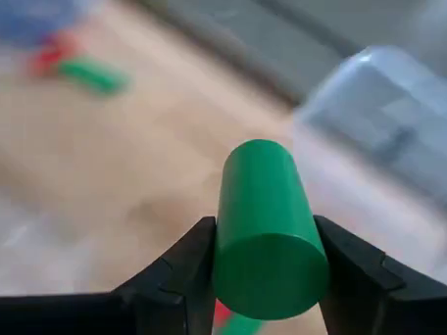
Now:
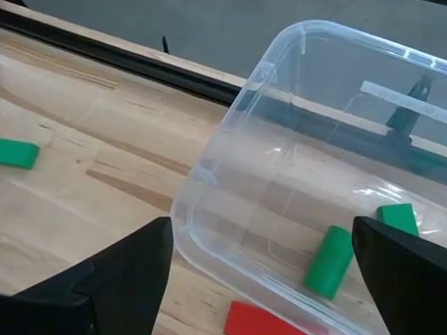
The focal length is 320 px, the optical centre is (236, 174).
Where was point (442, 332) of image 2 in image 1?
on the gripper
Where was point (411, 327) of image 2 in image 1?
on the gripper
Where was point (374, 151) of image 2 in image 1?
[376, 157]
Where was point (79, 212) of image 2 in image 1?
[152, 139]
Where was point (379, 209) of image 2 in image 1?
hidden
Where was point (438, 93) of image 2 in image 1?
[437, 116]
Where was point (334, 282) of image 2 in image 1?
hidden
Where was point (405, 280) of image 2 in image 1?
on the gripper
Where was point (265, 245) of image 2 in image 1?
hidden
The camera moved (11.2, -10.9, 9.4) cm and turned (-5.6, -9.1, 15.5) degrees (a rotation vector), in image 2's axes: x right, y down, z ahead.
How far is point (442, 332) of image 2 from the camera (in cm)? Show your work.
Match in image 1: it moves with the camera, so can't triangulate
Estimated depth ≈ 6.7 cm
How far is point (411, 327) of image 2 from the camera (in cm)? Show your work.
Match in image 1: it moves with the camera, so can't triangulate
Estimated depth ≈ 7.7 cm
